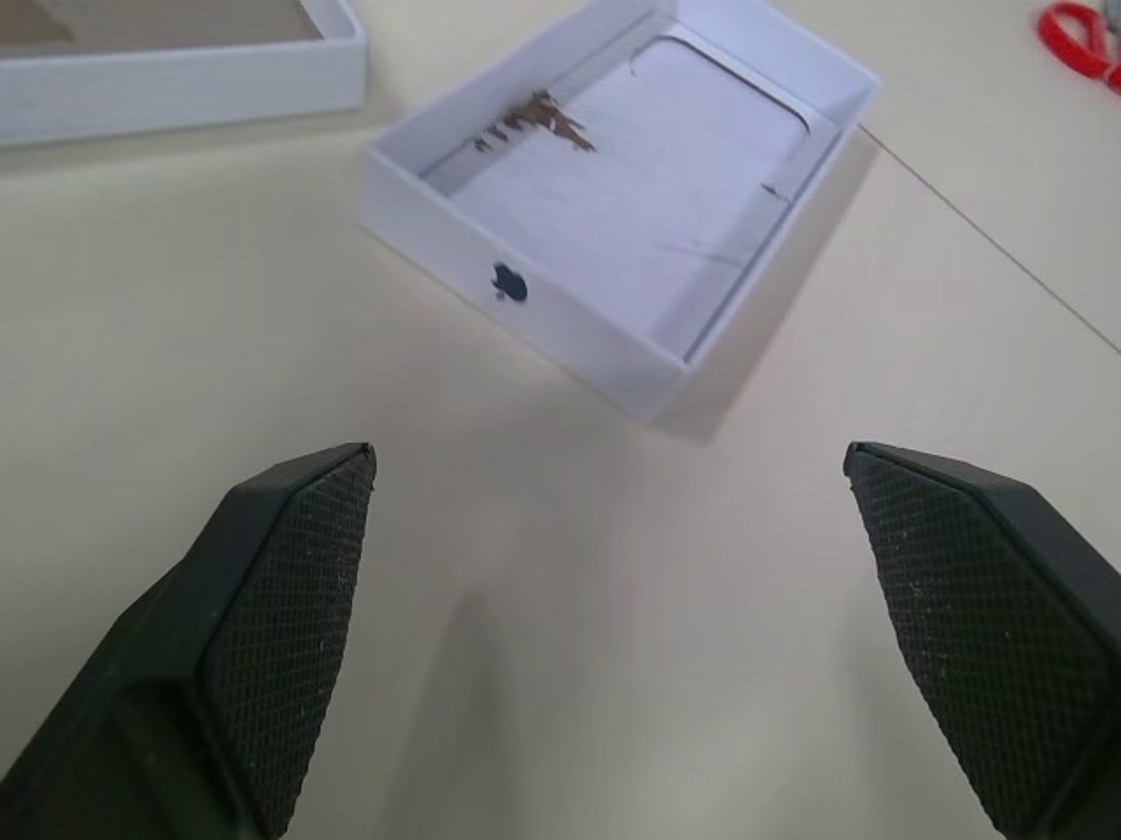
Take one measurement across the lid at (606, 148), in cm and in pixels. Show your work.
Real size ≈ 11.8 cm
Edge pixels: (487, 70), (805, 278)
Size in the image = √((805 − 487)² + (278 − 70)²) = 380 px
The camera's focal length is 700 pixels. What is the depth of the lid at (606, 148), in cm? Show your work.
Distance from the camera = focal length × real size ÷ size in the image = 700 × 11.8 ÷ 380 = 21.7 cm
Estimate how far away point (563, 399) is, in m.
0.17
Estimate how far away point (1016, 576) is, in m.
0.07
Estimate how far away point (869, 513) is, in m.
0.10
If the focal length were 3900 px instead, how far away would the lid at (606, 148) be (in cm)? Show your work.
Distance from the camera = focal length × real size ÷ size in the image = 3900 × 11.8 ÷ 380 = 121.1 cm
